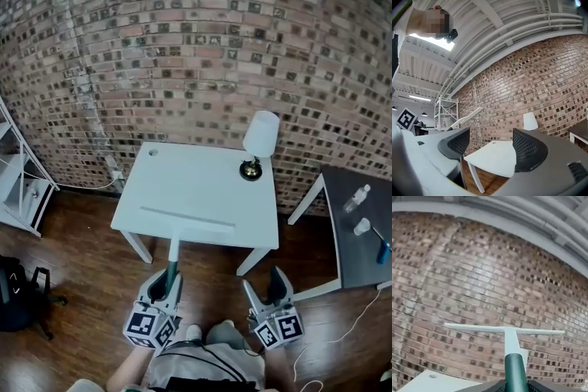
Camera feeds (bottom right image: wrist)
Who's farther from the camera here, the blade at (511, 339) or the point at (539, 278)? the point at (539, 278)
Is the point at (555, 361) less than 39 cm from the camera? no
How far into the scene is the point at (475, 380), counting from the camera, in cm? approximately 72.6 cm
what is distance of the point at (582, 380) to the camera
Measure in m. approximately 0.738 m
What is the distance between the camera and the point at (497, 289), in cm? approximately 103.6 cm
